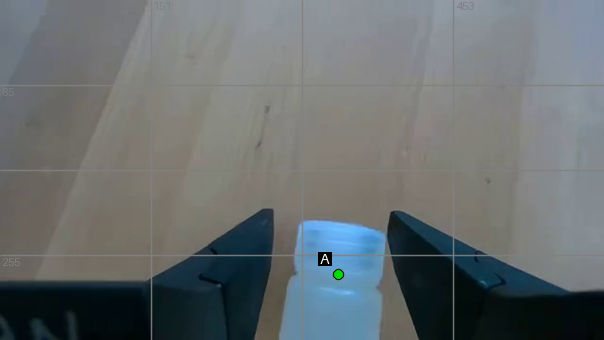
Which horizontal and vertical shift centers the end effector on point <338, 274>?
0.0 cm to the right; 0.7 cm down
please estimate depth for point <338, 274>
9.5 cm
